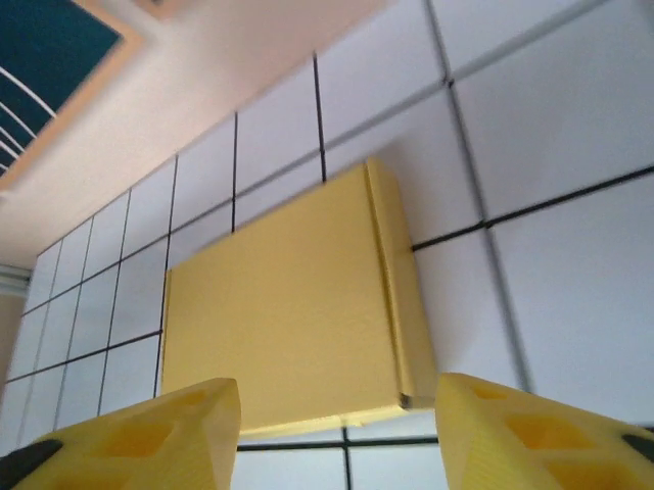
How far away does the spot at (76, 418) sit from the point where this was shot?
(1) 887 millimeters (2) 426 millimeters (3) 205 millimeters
2
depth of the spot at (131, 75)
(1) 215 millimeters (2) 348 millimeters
2
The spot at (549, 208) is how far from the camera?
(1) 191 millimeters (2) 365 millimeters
1
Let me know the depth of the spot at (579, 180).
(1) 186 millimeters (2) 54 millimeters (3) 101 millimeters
1
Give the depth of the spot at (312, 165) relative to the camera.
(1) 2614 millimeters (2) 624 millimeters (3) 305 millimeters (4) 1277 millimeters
3
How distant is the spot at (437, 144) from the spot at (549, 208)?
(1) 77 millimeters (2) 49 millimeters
1
